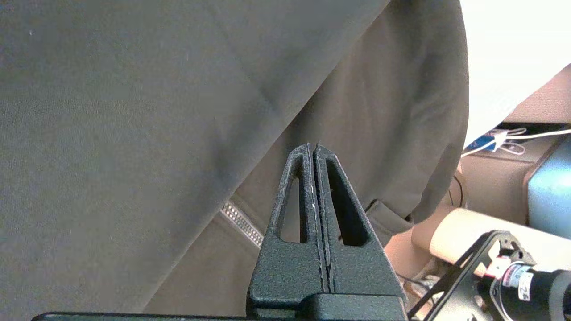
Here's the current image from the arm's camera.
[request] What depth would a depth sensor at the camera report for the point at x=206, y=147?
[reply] 192mm
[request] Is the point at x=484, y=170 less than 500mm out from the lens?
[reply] No
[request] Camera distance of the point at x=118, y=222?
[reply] 172mm
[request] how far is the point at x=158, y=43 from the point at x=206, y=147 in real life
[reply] 69mm
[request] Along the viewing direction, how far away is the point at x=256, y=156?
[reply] 219mm
